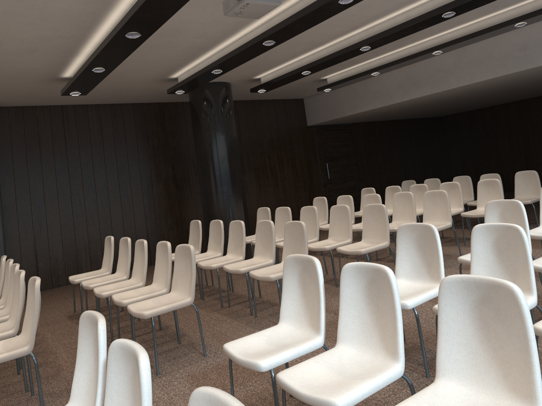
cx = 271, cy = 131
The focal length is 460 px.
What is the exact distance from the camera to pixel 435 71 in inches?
331

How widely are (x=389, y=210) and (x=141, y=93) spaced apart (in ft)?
16.2

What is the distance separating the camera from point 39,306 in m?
3.32

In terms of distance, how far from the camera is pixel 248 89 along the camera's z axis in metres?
9.29

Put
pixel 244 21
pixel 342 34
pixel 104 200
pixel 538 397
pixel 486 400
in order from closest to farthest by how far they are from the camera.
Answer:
pixel 538 397, pixel 486 400, pixel 244 21, pixel 342 34, pixel 104 200

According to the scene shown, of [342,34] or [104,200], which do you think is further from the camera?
[104,200]

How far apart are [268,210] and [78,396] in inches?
206

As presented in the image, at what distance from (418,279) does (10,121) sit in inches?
282

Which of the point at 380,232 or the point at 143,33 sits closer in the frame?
the point at 143,33

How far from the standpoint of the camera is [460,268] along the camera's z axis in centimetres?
408

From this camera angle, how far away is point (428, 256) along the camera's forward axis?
3.42 meters

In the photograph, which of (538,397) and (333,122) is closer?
(538,397)

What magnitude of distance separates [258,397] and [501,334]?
1.81 metres

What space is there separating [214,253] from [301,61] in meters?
3.24

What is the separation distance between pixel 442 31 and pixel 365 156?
19.6 feet

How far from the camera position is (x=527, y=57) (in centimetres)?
708

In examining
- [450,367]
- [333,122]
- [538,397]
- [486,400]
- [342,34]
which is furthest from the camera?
[333,122]

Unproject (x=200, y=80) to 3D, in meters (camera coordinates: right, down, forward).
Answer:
(-1.03, -0.76, 6.84)

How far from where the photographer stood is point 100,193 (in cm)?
850

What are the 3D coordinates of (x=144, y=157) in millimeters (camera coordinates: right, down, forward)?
(-2478, 505, 9068)

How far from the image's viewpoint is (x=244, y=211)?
819 centimetres

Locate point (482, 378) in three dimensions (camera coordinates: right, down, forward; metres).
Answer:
(0.83, 0.96, 1.81)

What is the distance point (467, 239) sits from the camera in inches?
283
